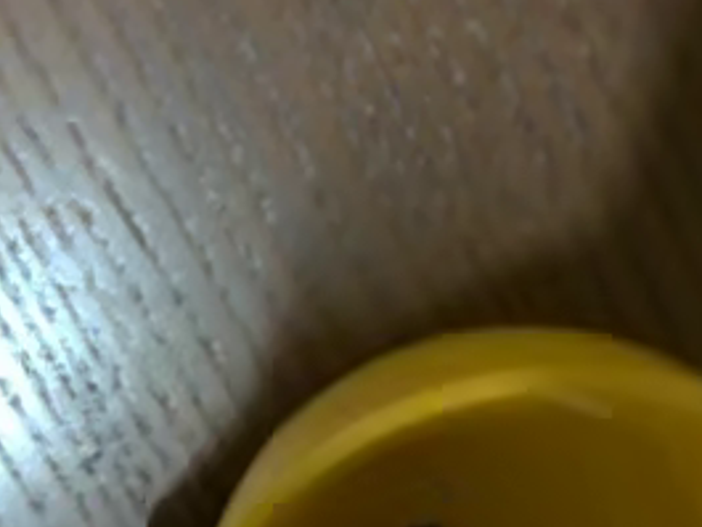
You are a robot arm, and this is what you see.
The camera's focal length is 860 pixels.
**Question:** What's the z-distance of point (462, 282) from the camera (centimetres)?
**Answer:** About 9.4 centimetres.

**Question:** What's the depth to point (584, 342) (centimetres)?
**Answer:** About 8.8 centimetres.

**Question:** Could you tell me how far apart point (584, 342) and point (221, 146) really are (centimetres)?
**Answer:** About 4.2 centimetres.

